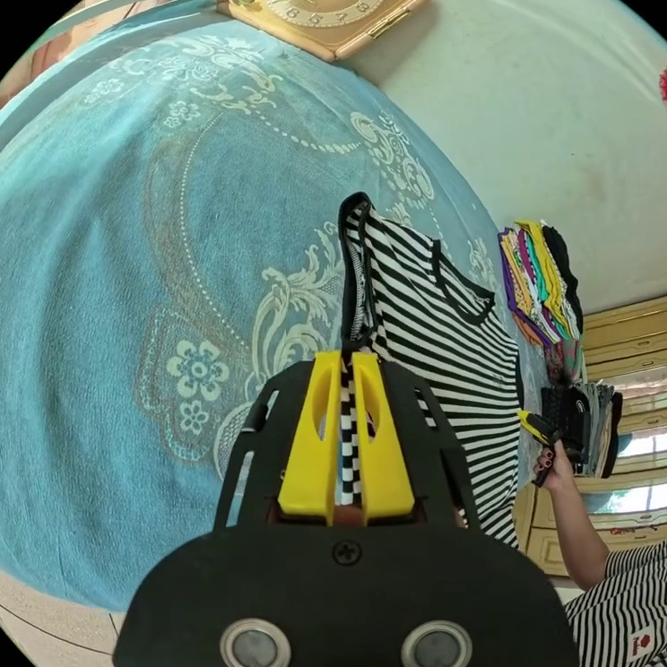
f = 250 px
Prompt: Tell me how far it is between the spot at (x=156, y=522) and the spot at (x=283, y=539). Use cm.
Response: Close to 16.1cm.

Prompt: Tell me how far into the scene the spot at (x=446, y=388) sits, measured from the camera. Use cm.
Response: The depth is 38.0cm.

Prompt: How far into the scene is the spot at (x=258, y=201), counting from the camera, in cm?
Response: Roughly 25.0cm.

Prompt: Which lies at a shorter distance from the camera: the spot at (x=156, y=522) or the spot at (x=446, y=277)?
Response: The spot at (x=156, y=522), it seems.

Prompt: From where this photo was taken, how far away is the spot at (x=283, y=539), in cm?
Response: That's 4.5cm.

Prompt: Roughly how far is the spot at (x=287, y=542) from the spot at (x=129, y=410) in the actual scene, in cm?
Response: The distance is about 15.9cm.

